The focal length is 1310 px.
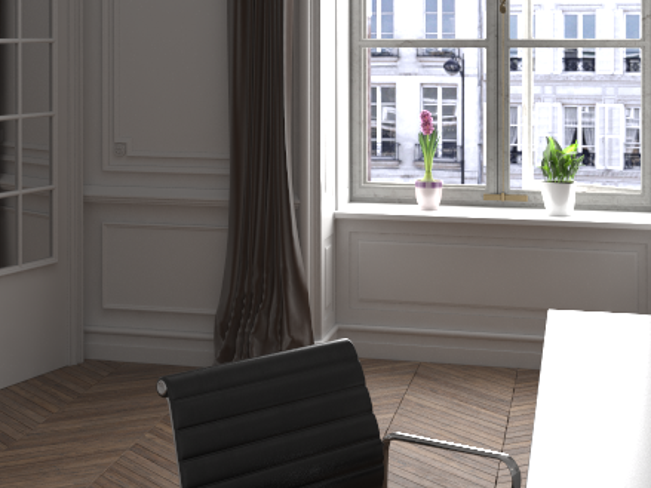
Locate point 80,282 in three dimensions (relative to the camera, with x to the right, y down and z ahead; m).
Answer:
(-1.14, 0.18, 6.13)

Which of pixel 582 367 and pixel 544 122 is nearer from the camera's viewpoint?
pixel 582 367

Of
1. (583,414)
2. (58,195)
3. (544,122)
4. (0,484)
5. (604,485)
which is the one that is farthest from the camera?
(544,122)

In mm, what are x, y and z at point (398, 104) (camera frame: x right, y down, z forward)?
(516, -987, 9332)

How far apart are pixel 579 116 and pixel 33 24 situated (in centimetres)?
463

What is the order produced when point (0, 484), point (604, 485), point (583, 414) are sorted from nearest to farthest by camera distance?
point (604, 485) → point (583, 414) → point (0, 484)

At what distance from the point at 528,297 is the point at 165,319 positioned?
1.68 metres

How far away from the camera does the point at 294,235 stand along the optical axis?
5.90m

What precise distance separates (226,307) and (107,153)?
3.01 ft

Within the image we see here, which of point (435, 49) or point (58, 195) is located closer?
point (58, 195)

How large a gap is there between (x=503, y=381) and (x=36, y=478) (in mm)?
2259

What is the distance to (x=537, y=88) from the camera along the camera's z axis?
9.20 metres

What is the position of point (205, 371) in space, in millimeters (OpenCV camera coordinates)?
(-222, 231, 2458)

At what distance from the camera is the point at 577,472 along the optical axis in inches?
98.1

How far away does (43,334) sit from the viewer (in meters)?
5.96

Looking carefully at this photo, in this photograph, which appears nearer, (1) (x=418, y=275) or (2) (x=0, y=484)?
(2) (x=0, y=484)

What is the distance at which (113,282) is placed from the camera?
20.4ft

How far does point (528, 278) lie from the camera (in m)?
6.20

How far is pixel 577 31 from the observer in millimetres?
9080

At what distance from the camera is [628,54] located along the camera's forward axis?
902 centimetres

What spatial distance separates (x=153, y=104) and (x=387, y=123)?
354 centimetres

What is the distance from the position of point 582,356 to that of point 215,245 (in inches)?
118

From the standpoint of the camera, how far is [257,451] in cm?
248
